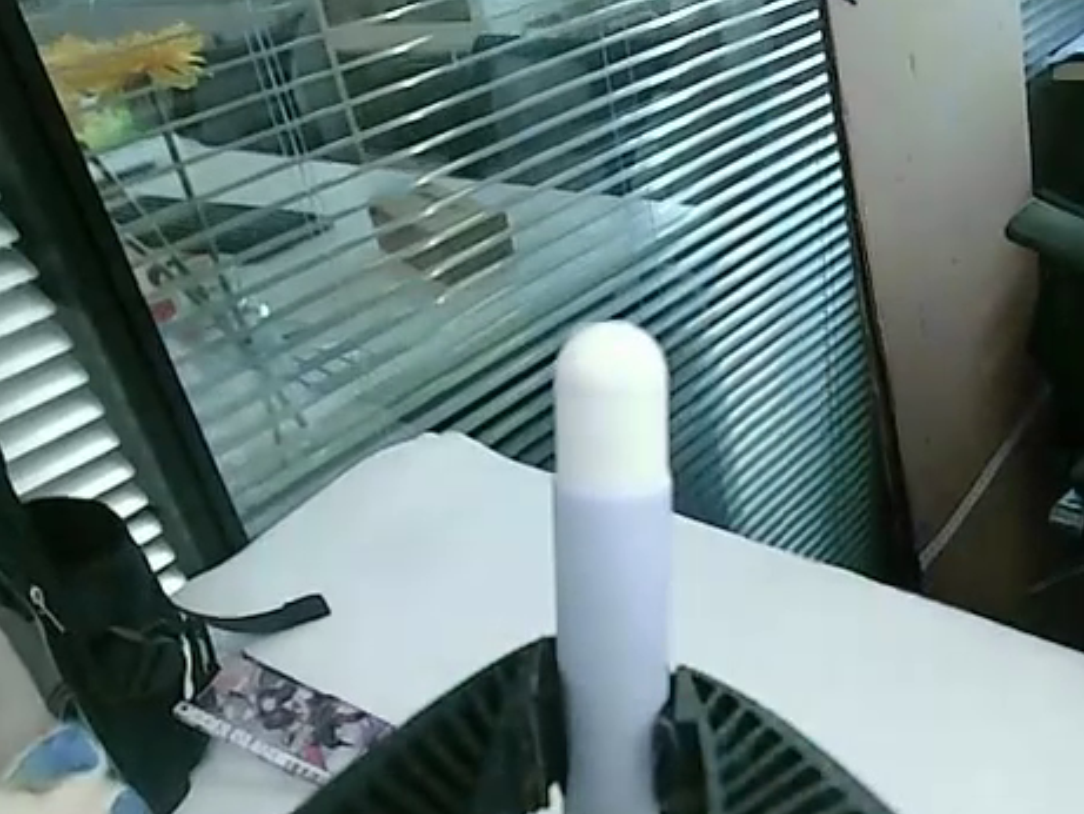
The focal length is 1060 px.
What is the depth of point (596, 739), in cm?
13.2
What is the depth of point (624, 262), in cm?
103.2
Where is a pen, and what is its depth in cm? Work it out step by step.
Pixel: (607, 561)
Edges: (566, 697), (667, 697)
Apparent span = 667 - 566 = 101 px
Physical span ≈ 1.3 cm
Depth = focal length · physical span / apparent span = 1060 · 1.3 / 101 = 13.6 cm
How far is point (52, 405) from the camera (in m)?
0.649
